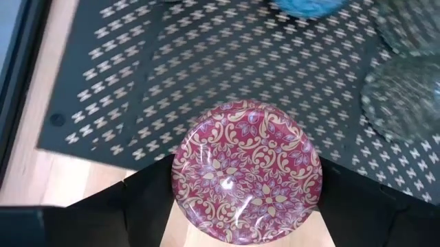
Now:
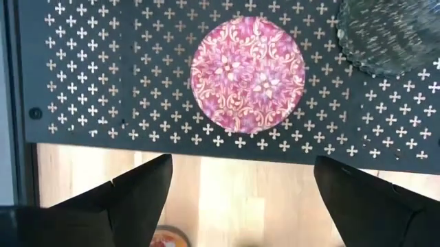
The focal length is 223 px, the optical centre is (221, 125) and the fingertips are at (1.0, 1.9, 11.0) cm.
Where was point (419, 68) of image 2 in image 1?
[422, 140]
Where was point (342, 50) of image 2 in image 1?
[364, 113]
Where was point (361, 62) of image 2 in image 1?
[380, 127]
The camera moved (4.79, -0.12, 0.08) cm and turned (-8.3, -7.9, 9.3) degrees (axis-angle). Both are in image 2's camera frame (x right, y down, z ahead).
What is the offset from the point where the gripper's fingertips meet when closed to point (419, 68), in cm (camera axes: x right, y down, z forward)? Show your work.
Same point in image 1: (422, 140)
Lens distortion: small
Corrected for the turn = (422, 140) rotated by (8.3, 7.9, -9.3) degrees = (486, 66)
Parallax in x = 486 - 419 = 67 px
Pixels from centre = 486 - 221 = 265 px
Depth = (focal length * move right - pixels from centre * move ahead) / parallax = (223 * 4.79 - 265 * 0.08) / 67 = (1068.17 - 21.2) / 67 = 1046.97 / 67 = 15.6 cm
Right of the camera ~ 14.0 cm
Down from the camera ~ -4.1 cm
From the fingertips = (right, down, depth) - fingertips = (14.0, -4.1, 15.6) - (1.0, 1.9, 11.0) = (13.0, -6.0, 4.6) cm
Between the fingers? no
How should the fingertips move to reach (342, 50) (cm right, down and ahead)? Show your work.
Same point in image 1: (364, 113)
Lens distortion: small
Corrected for the turn = (364, 113) rotated by (8.3, 7.9, -9.3) degrees = (410, 48)
Parallax in x = 410 - 342 = 68 px
Pixels from centre = 410 - 221 = 189 px
Depth = (focal length * move right - pixels from centre * move ahead) / parallax = (223 * 4.79 - 189 * 0.08) / 68 = (1068.17 - 15.12) / 68 = 1053.05 / 68 = 15.5 cm
Right of the camera = (x - centre x) * depth / focal length = (342 - 221) * 15.5 / 223 = 8.4 cm
Down from the camera = (y - centre y) * depth / focal length = (50 - 125) * 15.5 / 223 = -5.2 cm
From the fingertips = (right, down, depth) - fingertips = (8.4, -5.2, 15.5) - (1.0, 1.9, 11.0) = (7.4, -7.1, 4.5) cm
Between the fingers? no
